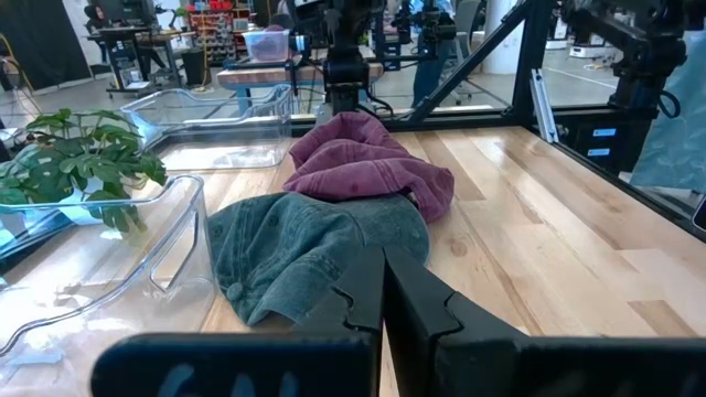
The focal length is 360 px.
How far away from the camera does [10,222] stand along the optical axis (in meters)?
0.398

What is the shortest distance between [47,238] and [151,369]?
21.93 inches

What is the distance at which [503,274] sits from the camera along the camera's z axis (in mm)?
352

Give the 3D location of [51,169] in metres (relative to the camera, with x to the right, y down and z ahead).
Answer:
(-0.341, -0.036, 0.396)

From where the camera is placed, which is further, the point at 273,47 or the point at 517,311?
the point at 273,47

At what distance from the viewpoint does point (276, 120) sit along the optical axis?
732 mm

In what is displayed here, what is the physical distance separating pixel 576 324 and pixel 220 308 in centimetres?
30.9

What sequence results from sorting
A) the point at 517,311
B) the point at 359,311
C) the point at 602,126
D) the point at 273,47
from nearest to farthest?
the point at 359,311 → the point at 517,311 → the point at 602,126 → the point at 273,47

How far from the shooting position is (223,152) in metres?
0.699

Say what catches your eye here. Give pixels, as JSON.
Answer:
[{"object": "grey cap", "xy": [310, 248]}, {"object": "maroon hat", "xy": [364, 165]}]

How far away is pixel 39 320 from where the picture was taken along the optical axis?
324 mm

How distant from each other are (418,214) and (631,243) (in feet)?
0.779

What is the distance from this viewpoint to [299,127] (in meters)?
0.792

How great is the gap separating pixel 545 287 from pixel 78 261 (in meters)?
0.498

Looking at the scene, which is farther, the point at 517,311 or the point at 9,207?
the point at 9,207

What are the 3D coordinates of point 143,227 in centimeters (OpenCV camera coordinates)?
(-27.3, 3.3, 45.7)

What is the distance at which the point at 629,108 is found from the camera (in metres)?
0.737

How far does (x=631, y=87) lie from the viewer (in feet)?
2.376
